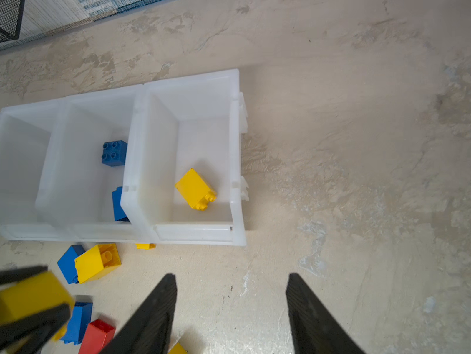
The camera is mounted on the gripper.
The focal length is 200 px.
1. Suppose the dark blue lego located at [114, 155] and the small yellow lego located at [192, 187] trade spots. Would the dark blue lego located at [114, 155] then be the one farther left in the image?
No.
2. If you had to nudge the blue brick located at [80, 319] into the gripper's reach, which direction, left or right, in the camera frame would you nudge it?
Right.
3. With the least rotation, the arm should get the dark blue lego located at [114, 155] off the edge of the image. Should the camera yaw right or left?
Right.
